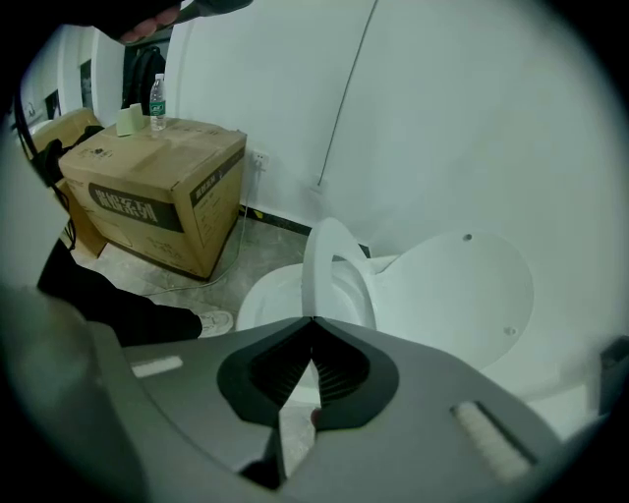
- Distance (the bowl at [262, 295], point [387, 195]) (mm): 841
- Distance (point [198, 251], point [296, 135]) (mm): 636
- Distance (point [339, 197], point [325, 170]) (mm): 188
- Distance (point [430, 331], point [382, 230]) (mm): 834
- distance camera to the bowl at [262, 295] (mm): 343
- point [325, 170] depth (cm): 71
